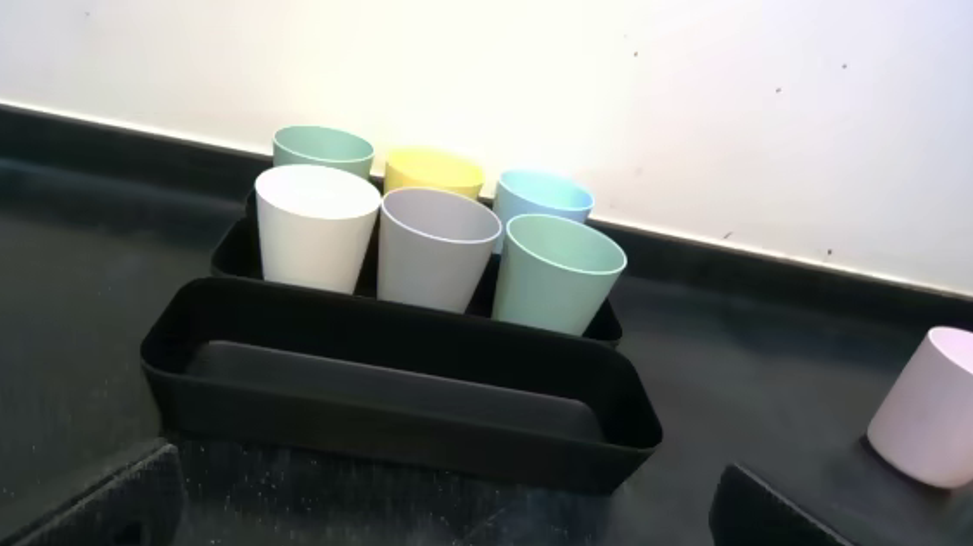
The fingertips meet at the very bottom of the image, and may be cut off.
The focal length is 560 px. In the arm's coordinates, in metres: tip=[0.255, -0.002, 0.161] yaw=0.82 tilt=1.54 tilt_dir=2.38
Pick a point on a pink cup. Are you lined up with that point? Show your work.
Pink cup: at (927, 422)
Where the gripper would land if lowered vertically: below the image
Gap right in the image ≈ 0.324 m
Gap up in the image ≈ 0.220 m
Image right, in the arm's axes = (cos(yaw), sin(yaw)) = (cos(0.82), sin(0.82)) = (0.682, 0.731)
Image up, in the arm's axes = (-sin(yaw), cos(yaw)) = (-0.731, 0.682)
Move = gap right × image right + gap up × image up = 0.324 × (0.682, 0.731) + 0.220 × (-0.731, 0.682) = (0.060, 0.387) m
Goal = tip + move = (0.255, -0.002) + (0.060, 0.387) = (0.315, 0.385) m
Distance to move = √(0.060² + 0.387²) = 0.392 m
Lined up (within 0.02 m)? 0.392 ≥ 0.02, so no
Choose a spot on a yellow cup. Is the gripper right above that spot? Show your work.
Yellow cup: at (443, 165)
Where the gripper would land if lowered vertically: below the image
Gap right in the image ≈ 0.002 m
Gap up in the image ≈ 0.388 m
Image right, in the arm's axes = (cos(yaw), sin(yaw)) = (cos(0.82), sin(0.82)) = (0.682, 0.731)
Image up, in the arm's axes = (-sin(yaw), cos(yaw)) = (-0.731, 0.682)
Move = gap right × image right + gap up × image up = 0.002 × (0.682, 0.731) + 0.388 × (-0.731, 0.682) = (-0.282, 0.266) m
Goal = tip + move = (0.255, -0.002) + (-0.282, 0.266) = (-0.027, 0.264) m
Distance to move = √((-0.282)² + 0.266²) = 0.388 m
Lined up (within 0.02 m)? 0.388 ≥ 0.02, so no
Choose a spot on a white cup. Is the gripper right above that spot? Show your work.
White cup: at (298, 249)
Where the gripper would land if lowered vertically: below the image
Gap right in the image ≈ -0.075 m
Gap up in the image ≈ 0.234 m
Image right, in the arm's axes = (cos(yaw), sin(yaw)) = (cos(0.82), sin(0.82)) = (0.682, 0.731)
Image up, in the arm's axes = (-sin(yaw), cos(yaw)) = (-0.731, 0.682)
Move = gap right × image right + gap up × image up = -0.075 × (0.682, 0.731) + 0.234 × (-0.731, 0.682) = (-0.222, 0.105) m
Goal = tip + move = (0.255, -0.002) + (-0.222, 0.105) = (0.033, 0.103) m
Distance to move = √((-0.222)² + 0.105²) = 0.246 m
Lined up (within 0.02 m)? 0.246 ≥ 0.02, so no
